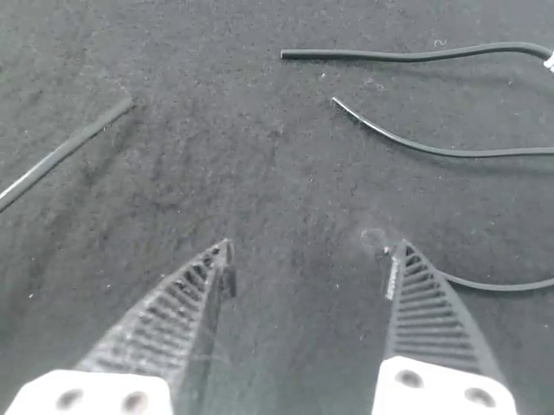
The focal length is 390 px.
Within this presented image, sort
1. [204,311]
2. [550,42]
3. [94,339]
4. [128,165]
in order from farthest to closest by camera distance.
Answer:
1. [550,42]
2. [128,165]
3. [94,339]
4. [204,311]

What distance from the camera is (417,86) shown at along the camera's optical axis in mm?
198

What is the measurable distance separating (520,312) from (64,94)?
0.763 feet

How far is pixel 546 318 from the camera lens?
163mm

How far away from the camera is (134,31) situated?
0.210m

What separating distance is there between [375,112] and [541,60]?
94 mm

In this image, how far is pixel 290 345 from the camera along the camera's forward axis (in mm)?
160

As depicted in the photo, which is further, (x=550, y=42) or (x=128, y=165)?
(x=550, y=42)

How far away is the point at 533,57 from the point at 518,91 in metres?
0.024

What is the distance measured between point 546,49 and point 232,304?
20.5cm

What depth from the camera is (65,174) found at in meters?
0.185

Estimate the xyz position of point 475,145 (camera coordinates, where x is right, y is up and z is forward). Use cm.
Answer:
(9.7, 2.7, 18.8)

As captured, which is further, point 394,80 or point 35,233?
point 394,80

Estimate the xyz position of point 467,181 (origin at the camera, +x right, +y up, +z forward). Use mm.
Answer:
(90, 10, 182)

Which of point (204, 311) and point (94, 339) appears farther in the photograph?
point (94, 339)

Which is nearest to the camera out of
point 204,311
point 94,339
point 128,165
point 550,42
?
point 204,311

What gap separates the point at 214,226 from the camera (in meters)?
0.176

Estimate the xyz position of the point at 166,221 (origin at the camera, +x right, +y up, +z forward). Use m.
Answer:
(-0.048, -0.009, 0.177)

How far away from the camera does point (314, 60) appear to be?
204 millimetres

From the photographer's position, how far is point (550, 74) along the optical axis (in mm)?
200

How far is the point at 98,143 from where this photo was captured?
0.189 meters

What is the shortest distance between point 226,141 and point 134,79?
2.34 inches

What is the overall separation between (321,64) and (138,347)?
165mm
